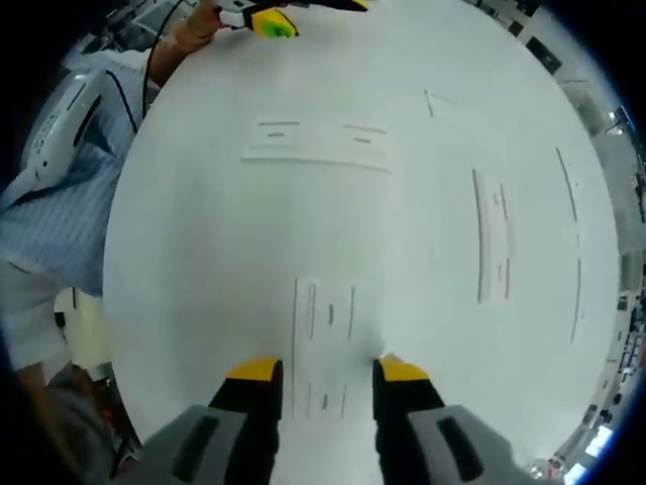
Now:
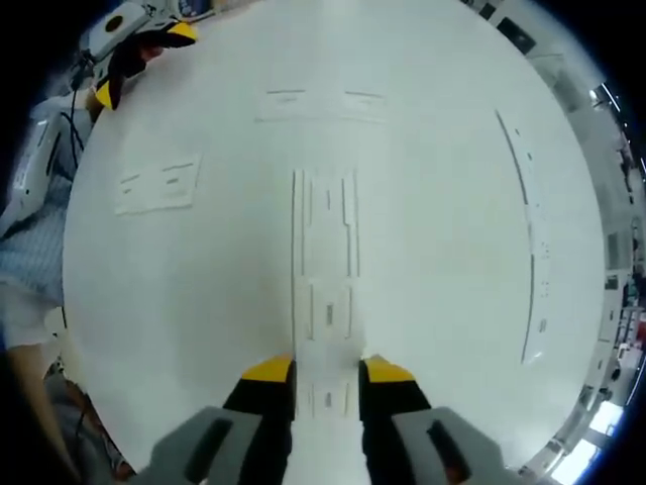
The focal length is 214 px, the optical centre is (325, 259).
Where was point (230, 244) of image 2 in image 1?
[431, 217]
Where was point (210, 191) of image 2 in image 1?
[404, 164]
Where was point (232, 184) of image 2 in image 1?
[425, 164]
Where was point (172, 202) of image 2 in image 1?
[357, 162]
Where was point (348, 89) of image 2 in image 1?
[479, 112]
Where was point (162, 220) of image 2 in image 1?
[343, 178]
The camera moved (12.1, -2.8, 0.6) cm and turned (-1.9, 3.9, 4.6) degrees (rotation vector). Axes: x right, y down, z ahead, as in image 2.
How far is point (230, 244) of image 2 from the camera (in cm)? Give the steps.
Same point in image 1: (431, 217)
Lens distortion: too large to triangulate
Depth by eye ≈ 12.7 cm
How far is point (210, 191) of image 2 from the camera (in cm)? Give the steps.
Same point in image 1: (404, 164)
Lens distortion: too large to triangulate
Depth by eye ≈ 12.7 cm
